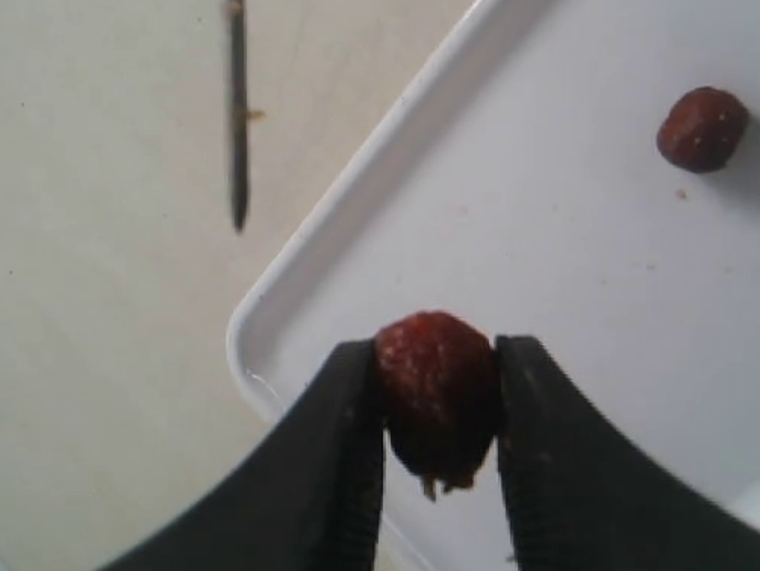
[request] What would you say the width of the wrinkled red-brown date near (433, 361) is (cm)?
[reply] 1.7
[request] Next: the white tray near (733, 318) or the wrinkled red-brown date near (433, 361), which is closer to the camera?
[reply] wrinkled red-brown date
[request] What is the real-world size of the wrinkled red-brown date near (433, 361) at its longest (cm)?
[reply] 2.5
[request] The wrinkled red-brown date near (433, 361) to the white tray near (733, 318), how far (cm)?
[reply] 16.6
